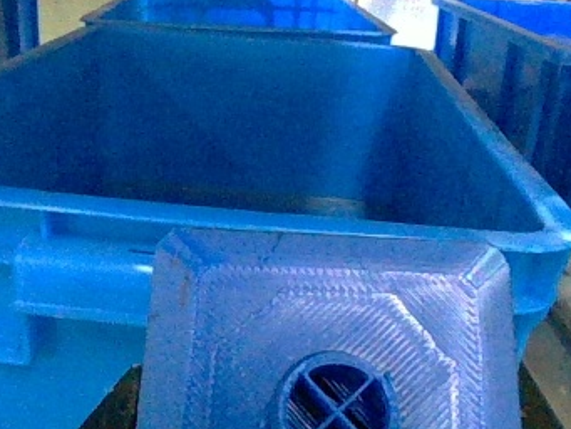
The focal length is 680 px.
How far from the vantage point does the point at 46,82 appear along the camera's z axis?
51.1 centimetres

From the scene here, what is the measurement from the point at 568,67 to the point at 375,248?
25.55 inches

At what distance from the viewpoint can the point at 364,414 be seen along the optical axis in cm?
6.9

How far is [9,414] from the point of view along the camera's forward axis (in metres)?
0.29

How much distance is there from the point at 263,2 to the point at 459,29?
0.28m

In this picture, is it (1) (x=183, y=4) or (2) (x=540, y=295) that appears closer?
(2) (x=540, y=295)

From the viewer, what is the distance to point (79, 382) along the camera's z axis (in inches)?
11.00

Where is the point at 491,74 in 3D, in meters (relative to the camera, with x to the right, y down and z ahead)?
(0.250, -0.171, 0.837)

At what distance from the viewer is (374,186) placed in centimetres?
66.0

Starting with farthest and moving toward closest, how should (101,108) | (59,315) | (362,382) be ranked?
(101,108) > (59,315) > (362,382)

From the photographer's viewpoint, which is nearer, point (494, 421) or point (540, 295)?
point (494, 421)

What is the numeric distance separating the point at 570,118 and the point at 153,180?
412 millimetres

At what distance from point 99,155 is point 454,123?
0.35 meters

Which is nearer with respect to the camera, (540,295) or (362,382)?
(362,382)

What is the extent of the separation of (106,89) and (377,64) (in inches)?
10.07

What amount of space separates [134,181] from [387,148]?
9.88 inches

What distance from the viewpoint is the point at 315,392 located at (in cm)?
6.7

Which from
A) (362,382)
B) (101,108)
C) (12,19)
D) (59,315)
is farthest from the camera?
(12,19)

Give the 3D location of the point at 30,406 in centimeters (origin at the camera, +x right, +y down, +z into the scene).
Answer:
(-11.1, 8.3, 28.8)

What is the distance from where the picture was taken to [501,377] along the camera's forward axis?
72mm

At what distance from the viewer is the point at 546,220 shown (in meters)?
0.27

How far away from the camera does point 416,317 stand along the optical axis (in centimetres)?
7.2

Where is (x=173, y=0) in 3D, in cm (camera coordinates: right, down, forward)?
(-16.6, -31.5, 99.3)
